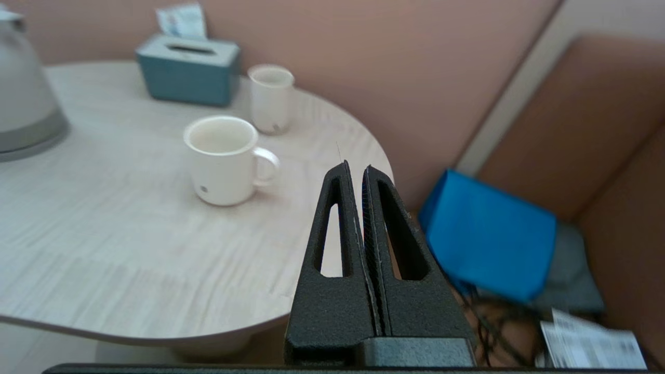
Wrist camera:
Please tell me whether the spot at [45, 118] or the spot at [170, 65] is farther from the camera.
spot at [170, 65]
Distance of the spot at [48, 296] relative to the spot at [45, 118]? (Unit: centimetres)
29.9
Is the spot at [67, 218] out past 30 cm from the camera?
yes
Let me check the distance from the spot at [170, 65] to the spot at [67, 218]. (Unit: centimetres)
32.4
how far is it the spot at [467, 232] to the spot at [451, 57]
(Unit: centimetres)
38.9
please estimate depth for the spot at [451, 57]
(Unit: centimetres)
71.4
